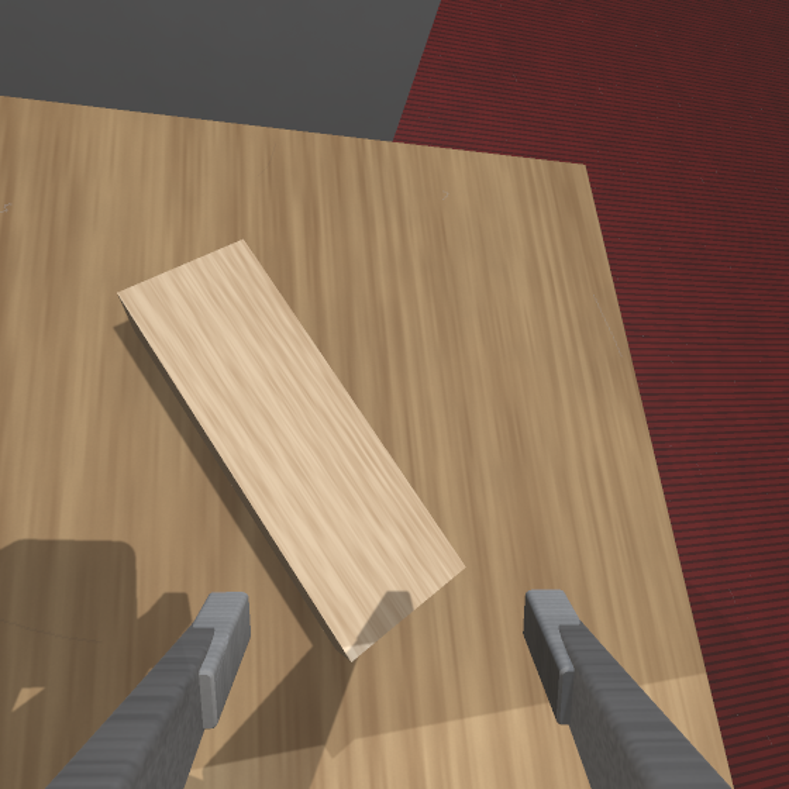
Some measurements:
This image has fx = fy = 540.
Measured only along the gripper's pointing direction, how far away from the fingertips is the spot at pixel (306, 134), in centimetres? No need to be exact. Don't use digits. Nineteen centimetres
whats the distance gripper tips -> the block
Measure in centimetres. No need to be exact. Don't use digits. Eight centimetres
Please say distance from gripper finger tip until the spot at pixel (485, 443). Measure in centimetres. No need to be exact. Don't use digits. Thirteen centimetres
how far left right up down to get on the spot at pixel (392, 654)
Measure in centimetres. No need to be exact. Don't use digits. Right zero centimetres, then down seven centimetres
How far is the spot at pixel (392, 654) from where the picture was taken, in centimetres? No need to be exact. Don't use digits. Twenty-one centimetres
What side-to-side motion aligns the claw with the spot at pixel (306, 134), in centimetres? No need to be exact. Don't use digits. Left four centimetres
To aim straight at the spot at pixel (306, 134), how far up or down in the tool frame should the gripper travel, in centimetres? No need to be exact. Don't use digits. Up fifteen centimetres
